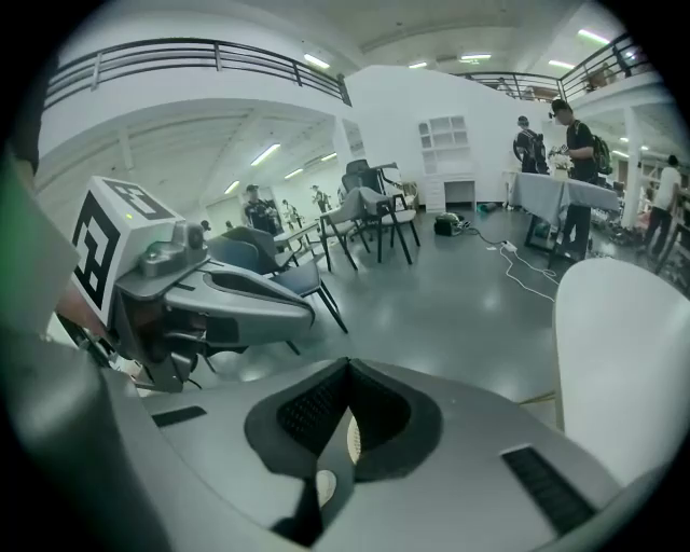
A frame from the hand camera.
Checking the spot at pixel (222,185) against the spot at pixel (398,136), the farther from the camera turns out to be the spot at pixel (222,185).
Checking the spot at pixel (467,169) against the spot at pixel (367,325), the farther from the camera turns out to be the spot at pixel (467,169).
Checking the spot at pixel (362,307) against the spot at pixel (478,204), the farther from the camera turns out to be the spot at pixel (478,204).
